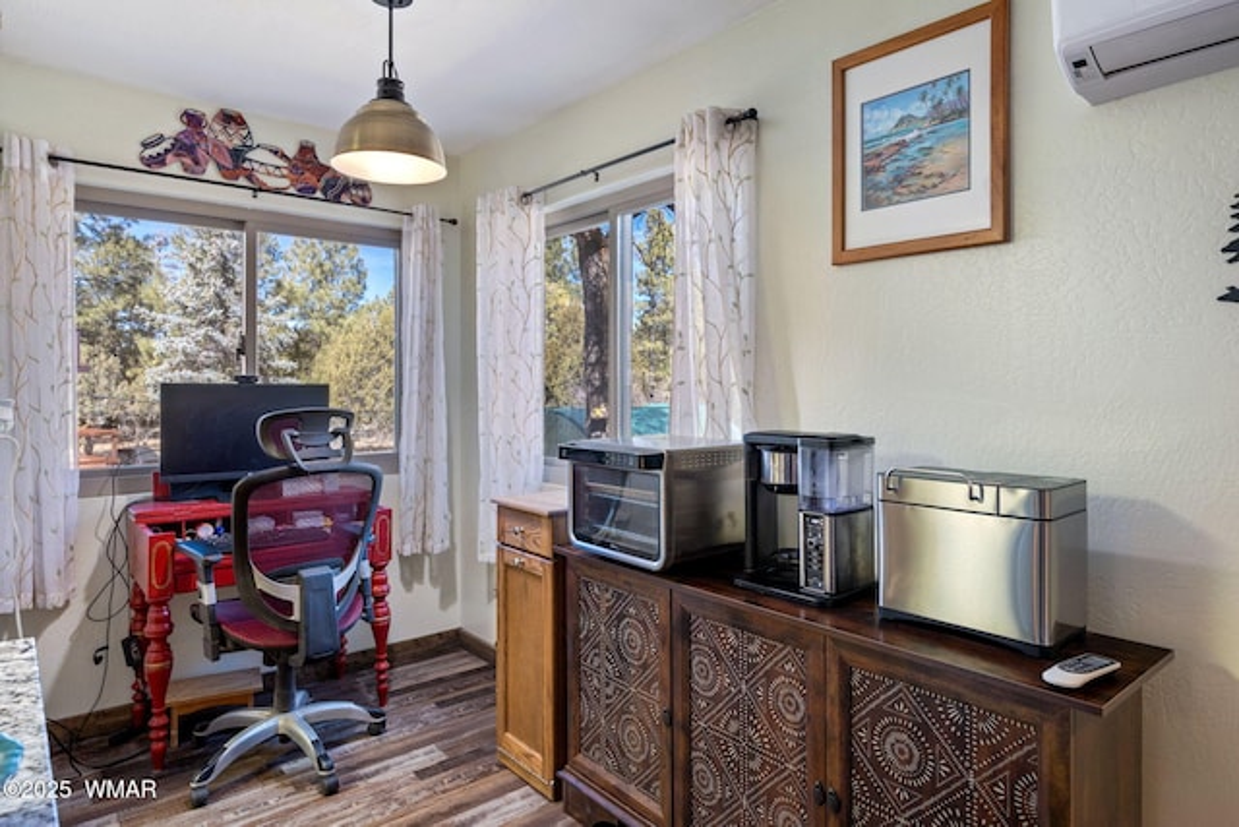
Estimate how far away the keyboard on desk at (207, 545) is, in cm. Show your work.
Opposite edges: (176, 548), (231, 543)
Actual size across the line of sight ≈ 19.9 cm
Size in pixels = √((231 - 176)² + (548 - 543)²) = 55 px
Focal length ≈ 730 px
Depth = focal length × actual size / size in pixels = 730 × 19.9 / 55 = 264.1 cm
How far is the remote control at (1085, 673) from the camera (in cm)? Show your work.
Opposite edges: (1045, 683), (1115, 659)
Actual size across the line of sight ≈ 12.7 cm
Size in pixels = √((1115 - 1045)² + (683 - 659)²) = 74 px
Depth = focal length × actual size / size in pixels = 730 × 12.7 / 74 = 125.3 cm
